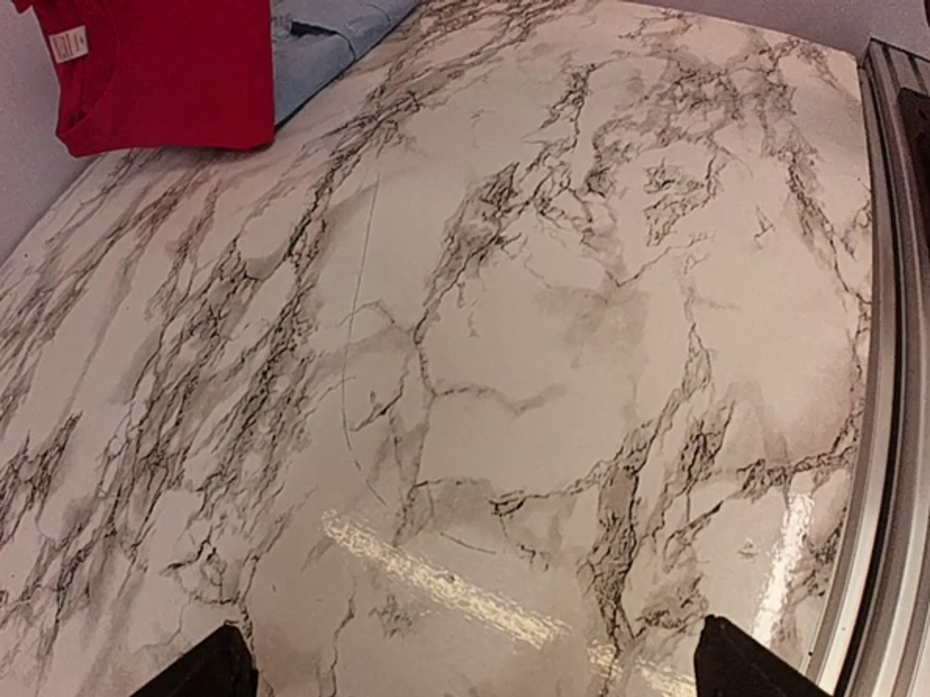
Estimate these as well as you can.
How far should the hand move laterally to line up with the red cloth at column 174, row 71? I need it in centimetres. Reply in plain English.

Looks like 22.4cm left.

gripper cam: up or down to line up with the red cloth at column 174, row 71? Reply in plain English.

Up, in the image.

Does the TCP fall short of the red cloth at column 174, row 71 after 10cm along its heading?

yep

